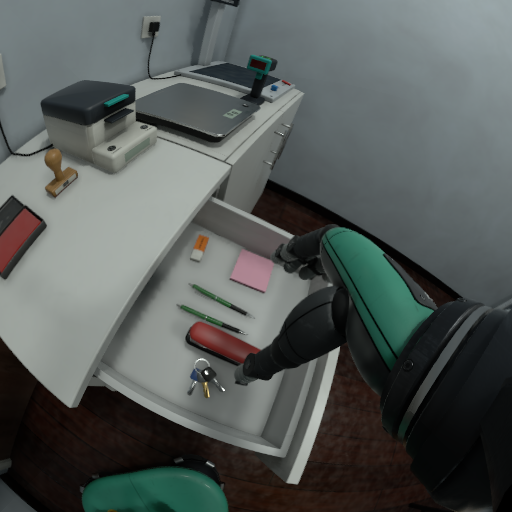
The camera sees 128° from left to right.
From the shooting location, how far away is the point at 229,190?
50.7 centimetres

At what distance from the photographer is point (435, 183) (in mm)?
1089

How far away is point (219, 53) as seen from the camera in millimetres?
902

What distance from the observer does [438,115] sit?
79.2 centimetres

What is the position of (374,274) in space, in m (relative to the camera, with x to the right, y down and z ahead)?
(0.049, 0.008, 0.086)

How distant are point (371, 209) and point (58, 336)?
1693 mm

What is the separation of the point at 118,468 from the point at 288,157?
1.940m

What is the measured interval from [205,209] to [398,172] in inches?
50.67

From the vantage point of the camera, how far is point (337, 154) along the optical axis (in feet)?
4.113

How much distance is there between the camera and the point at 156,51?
0.545 meters

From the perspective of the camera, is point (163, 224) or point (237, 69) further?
point (237, 69)

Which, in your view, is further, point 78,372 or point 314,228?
point 314,228

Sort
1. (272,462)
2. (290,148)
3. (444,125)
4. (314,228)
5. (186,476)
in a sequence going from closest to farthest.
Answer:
1. (272,462)
2. (186,476)
3. (444,125)
4. (290,148)
5. (314,228)

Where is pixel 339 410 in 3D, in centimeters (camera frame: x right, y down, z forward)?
(43.2, 80.0, 94.5)

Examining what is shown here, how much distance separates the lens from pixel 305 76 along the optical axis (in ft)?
3.120

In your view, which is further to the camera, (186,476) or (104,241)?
(186,476)

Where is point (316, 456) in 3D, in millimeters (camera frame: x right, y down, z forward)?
(295, 977, 788)

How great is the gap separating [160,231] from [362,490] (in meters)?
1.564

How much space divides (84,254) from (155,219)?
0.378 ft

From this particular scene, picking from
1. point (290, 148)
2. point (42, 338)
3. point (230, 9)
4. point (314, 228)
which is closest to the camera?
point (42, 338)

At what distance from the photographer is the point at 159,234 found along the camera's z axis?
29.7 cm

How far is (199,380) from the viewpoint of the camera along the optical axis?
1.102 feet

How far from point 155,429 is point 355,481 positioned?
107.5cm
